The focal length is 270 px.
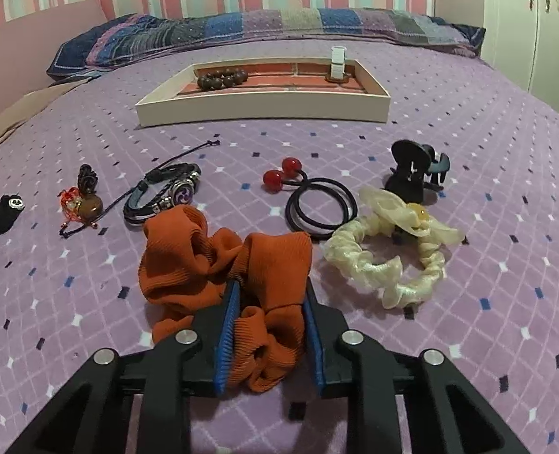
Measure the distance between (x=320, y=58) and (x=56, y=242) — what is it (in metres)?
0.514

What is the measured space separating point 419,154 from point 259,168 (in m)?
0.129

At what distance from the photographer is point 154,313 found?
5.20 inches

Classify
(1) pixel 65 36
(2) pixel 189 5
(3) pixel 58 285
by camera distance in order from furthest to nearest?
(2) pixel 189 5 → (1) pixel 65 36 → (3) pixel 58 285

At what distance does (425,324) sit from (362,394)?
0.087 m

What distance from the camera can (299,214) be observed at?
0.580ft

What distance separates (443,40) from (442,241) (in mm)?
1295

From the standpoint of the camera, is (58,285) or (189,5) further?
(189,5)

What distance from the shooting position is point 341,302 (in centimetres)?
13.5

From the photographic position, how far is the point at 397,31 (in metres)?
0.868

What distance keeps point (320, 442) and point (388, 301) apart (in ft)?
0.242

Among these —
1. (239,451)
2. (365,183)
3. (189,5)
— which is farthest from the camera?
(189,5)

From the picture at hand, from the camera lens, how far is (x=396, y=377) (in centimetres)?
6.4

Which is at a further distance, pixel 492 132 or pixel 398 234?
pixel 492 132

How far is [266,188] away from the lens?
206 mm

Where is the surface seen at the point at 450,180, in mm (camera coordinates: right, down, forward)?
(157, -41, 211)

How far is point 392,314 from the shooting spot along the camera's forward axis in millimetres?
128

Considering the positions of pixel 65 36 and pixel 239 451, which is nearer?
pixel 239 451

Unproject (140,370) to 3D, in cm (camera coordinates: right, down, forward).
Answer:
(-3.9, 4.2, 6.3)

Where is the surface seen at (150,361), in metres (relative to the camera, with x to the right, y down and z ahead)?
(-0.035, 0.038, 0.063)

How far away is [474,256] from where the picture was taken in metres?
0.147

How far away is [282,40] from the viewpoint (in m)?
0.901

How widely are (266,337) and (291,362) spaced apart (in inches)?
0.61
